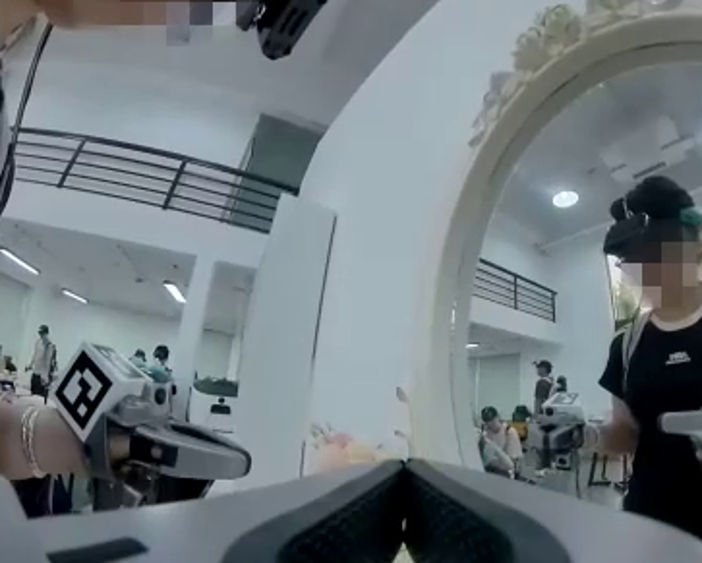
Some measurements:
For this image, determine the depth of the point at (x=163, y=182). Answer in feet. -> The distance between the camera and the point at (x=163, y=182) comes out to 12.7 ft.
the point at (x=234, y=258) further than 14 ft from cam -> No.
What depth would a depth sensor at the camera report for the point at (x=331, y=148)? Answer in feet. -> The distance from the camera to the point at (x=331, y=148) is 6.9 ft.
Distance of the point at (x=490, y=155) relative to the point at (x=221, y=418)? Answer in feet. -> The estimated distance from the point at (x=490, y=155) to the point at (x=221, y=418) is 8.5 ft.
